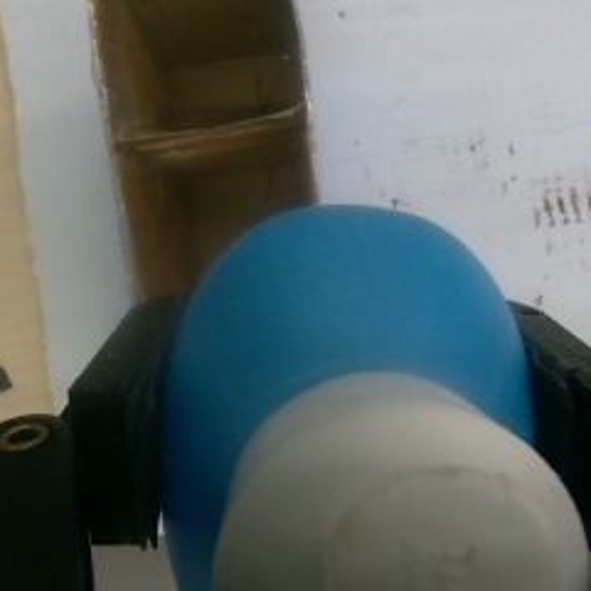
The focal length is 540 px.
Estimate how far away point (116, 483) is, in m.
0.07
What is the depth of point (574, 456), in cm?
7.5
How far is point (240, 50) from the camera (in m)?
0.42
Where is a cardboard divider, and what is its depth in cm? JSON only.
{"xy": [200, 57], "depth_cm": 41.8}
